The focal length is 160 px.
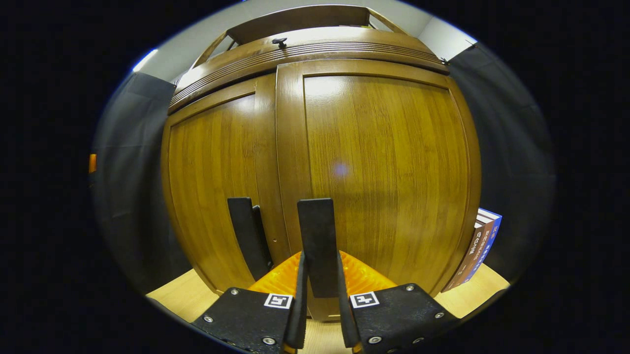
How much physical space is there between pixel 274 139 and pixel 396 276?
0.979ft

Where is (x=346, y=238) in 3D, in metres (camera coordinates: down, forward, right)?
(0.083, 0.186, 0.037)

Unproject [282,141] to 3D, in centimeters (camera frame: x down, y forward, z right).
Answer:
(-5.1, 17.4, -4.0)

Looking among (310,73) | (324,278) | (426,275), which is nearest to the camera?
(324,278)

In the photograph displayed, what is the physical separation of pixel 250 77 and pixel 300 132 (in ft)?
0.481

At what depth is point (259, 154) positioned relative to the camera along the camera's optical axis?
18.3 cm

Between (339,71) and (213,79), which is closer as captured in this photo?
(339,71)

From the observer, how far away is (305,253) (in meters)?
0.140

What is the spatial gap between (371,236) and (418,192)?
0.089 m

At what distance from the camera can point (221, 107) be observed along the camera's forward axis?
183mm

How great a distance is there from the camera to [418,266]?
7.31 inches

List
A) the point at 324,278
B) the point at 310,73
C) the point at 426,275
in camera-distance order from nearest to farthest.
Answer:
the point at 324,278 < the point at 310,73 < the point at 426,275

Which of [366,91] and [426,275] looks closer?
[366,91]

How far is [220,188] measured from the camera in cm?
20.0

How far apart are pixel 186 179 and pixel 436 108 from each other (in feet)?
1.380

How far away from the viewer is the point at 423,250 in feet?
0.599

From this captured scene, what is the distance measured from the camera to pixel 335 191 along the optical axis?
0.179m

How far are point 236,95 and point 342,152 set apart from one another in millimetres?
181

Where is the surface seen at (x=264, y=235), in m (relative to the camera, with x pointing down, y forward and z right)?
(0.082, 0.187, -0.069)

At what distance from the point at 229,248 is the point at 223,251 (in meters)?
0.023

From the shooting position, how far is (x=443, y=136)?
0.158 m

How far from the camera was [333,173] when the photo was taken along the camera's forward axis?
17.8 cm
